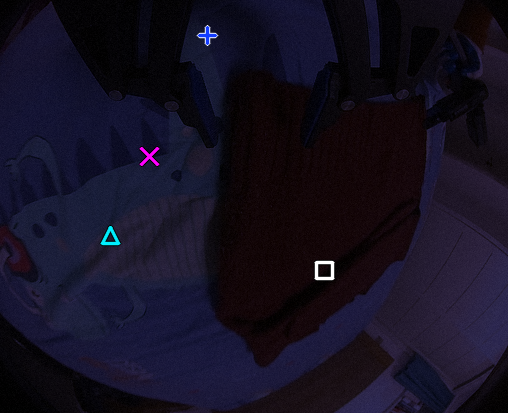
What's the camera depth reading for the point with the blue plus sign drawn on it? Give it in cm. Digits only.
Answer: 10.0
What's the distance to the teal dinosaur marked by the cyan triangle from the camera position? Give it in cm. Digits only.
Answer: 11.4
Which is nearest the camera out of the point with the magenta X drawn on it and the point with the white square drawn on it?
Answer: point with the magenta X drawn on it
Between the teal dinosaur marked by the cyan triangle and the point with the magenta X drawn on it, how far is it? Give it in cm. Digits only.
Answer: 6.6
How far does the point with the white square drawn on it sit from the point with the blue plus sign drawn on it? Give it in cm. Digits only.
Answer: 28.3
